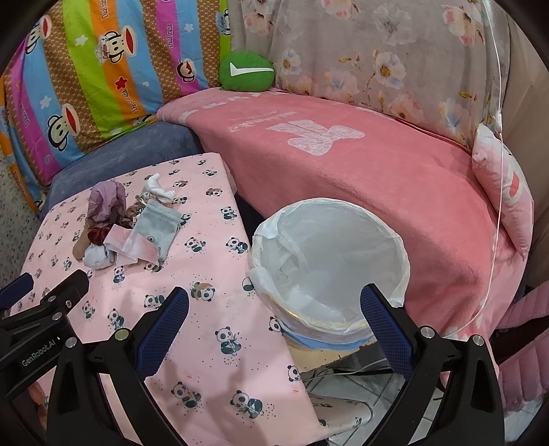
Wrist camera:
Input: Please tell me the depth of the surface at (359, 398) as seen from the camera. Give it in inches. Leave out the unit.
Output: 26.2
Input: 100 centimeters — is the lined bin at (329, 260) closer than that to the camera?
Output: Yes.
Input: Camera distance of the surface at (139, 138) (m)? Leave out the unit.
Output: 0.758
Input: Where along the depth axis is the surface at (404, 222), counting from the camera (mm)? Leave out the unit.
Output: 338
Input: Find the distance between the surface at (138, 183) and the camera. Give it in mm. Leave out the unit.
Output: 459
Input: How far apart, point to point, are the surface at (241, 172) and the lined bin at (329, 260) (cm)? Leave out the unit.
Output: 36.8
